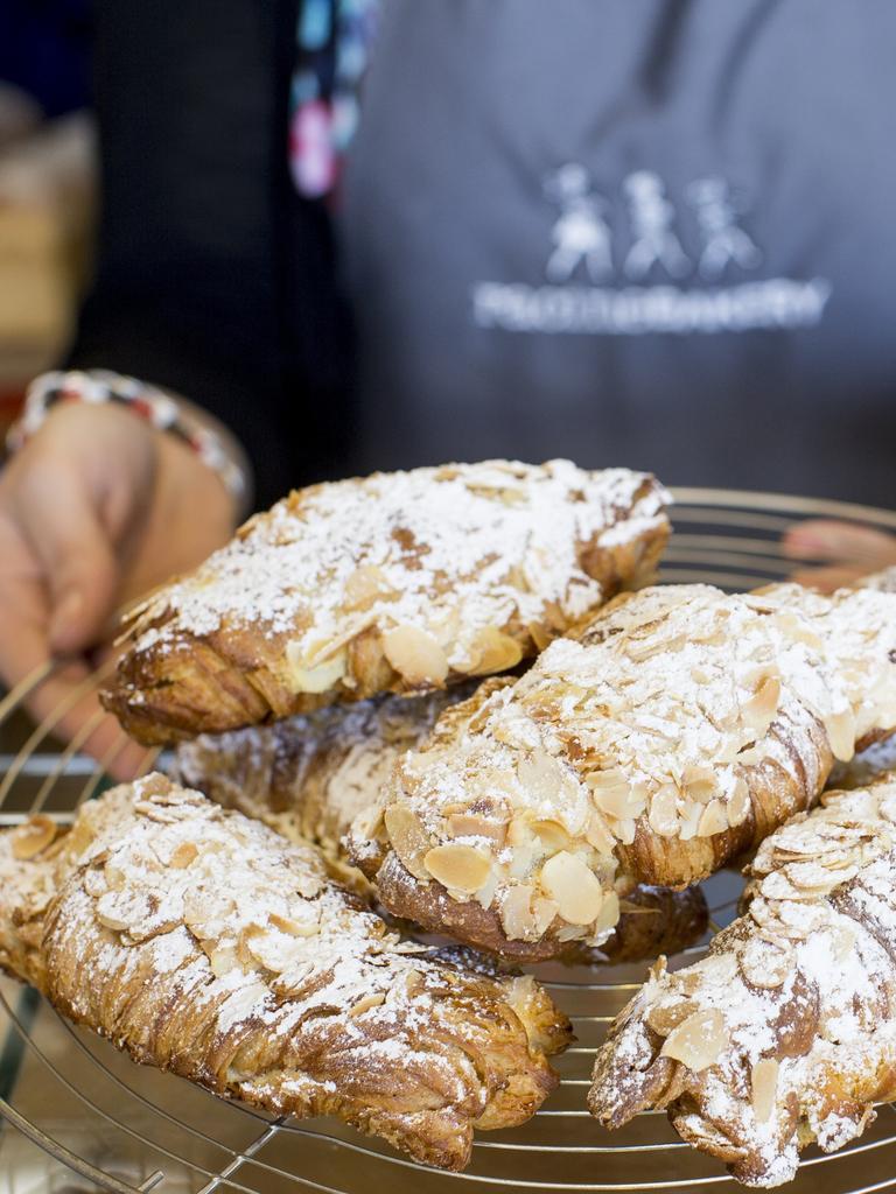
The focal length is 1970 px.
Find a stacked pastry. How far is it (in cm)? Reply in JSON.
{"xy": [383, 638], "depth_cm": 44.4}
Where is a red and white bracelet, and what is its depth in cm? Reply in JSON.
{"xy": [140, 407], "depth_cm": 66.2}
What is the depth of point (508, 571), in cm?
45.4
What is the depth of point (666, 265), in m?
0.668
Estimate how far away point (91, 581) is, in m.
0.569
